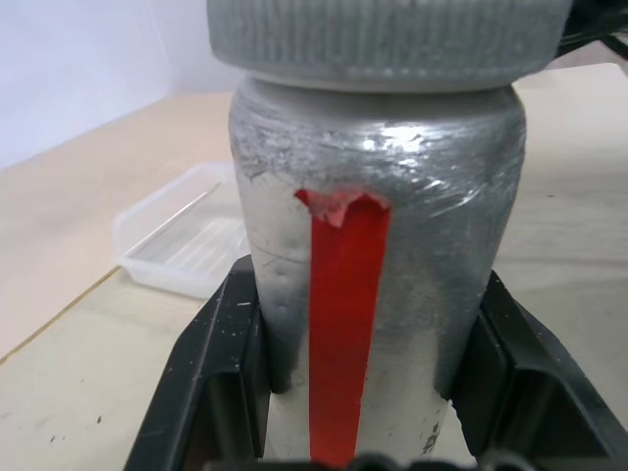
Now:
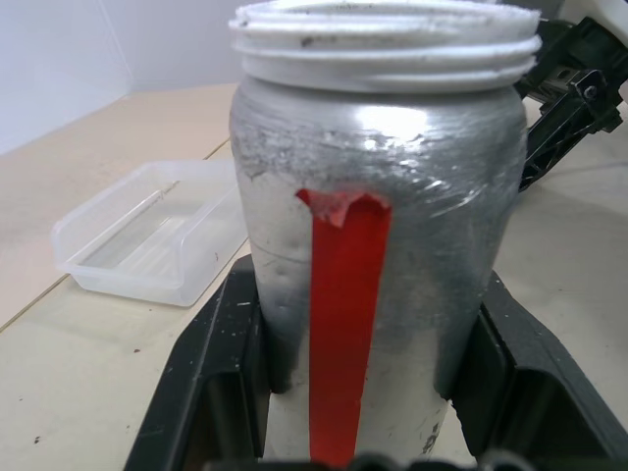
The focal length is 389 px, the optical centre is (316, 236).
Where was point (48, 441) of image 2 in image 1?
[109, 421]
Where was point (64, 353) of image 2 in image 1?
[118, 342]
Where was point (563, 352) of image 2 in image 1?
on the gripper
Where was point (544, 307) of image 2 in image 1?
[588, 330]
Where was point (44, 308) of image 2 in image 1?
[98, 297]
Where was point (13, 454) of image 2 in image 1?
[77, 431]
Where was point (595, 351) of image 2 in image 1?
out of view
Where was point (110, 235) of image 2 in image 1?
[158, 232]
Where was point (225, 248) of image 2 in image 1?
hidden
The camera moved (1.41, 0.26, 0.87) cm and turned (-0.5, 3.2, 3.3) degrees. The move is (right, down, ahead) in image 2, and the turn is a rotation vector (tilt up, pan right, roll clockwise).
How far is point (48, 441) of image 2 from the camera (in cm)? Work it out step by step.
In image 1: (109, 421)
Lens distortion: small
Without the rotation = (109, 421) rotated by (0.5, -3.2, -3.3) degrees = (93, 435)
Shift in x = 93 - 48 = 45 px
Pixels from centre = 93 - 316 = -223 px
Depth = (focal length × move right - pixels from centre × move ahead) / shift = (389 × 1.41 - (-223) × 0.87) / 45 = (548.49 - (-194.01)) / 45 = 742.5 / 45 = 16.5 cm
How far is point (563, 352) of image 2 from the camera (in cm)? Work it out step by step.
In image 1: it moves with the camera, so can't triangulate
Estimated depth ≈ 6.2 cm
